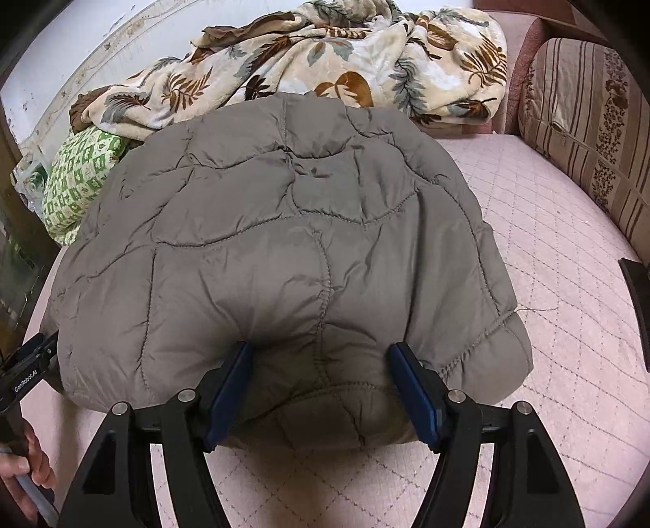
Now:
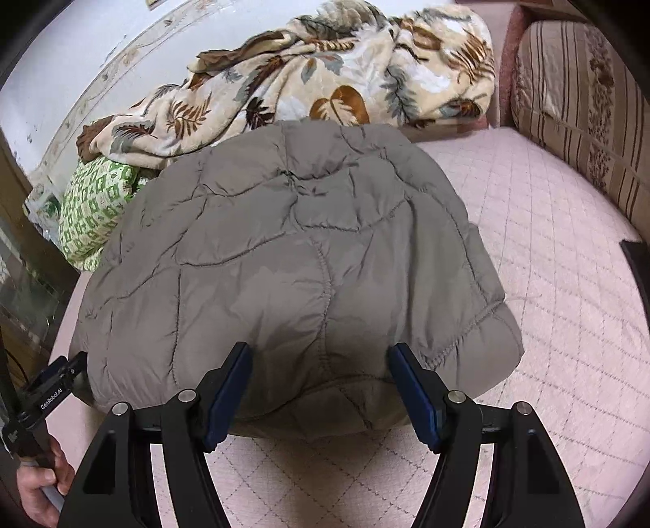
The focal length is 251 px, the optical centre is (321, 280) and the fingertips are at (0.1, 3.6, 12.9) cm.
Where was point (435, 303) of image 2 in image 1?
[442, 309]
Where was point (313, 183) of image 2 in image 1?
[313, 163]
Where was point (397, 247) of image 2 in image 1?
[405, 245]
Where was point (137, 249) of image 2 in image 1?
[112, 223]
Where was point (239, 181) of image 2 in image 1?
[230, 153]
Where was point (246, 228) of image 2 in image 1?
[235, 206]
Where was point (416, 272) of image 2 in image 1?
[423, 274]
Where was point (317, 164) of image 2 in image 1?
[318, 142]
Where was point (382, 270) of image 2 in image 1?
[387, 270]
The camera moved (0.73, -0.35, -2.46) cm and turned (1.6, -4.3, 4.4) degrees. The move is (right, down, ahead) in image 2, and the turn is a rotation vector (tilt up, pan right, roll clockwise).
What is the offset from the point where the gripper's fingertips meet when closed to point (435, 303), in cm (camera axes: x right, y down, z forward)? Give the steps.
In image 1: (442, 309)
Lens distortion: too large to triangulate
Depth by eye ≈ 12.4 cm
Right of the camera ≈ 6.1 cm
Down from the camera ≈ 1.2 cm
Offset = (right, down, depth) - fingertips = (6.1, 1.2, 12.4) - (0.1, 3.6, 12.9) = (6.0, -2.4, -0.5) cm
Between the fingers? no
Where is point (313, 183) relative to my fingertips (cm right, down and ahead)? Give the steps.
In image 1: (313, 163)
Lens distortion: too large to triangulate
Depth by eye ≈ 20.6 cm
Right of the camera ≈ -0.7 cm
Down from the camera ≈ -8.4 cm
Offset = (right, down, depth) - fingertips = (-0.7, -8.4, 20.6) - (0.1, 3.6, 12.9) = (-0.8, -12.0, 7.7) cm
Between the fingers? no
